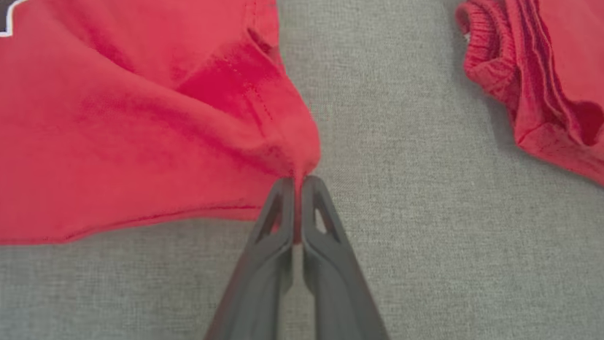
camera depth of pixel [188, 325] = 15.3 cm
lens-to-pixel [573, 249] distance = 18.6 cm
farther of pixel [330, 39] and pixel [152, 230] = Pixel [330, 39]
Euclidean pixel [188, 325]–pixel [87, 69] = 12.6 cm
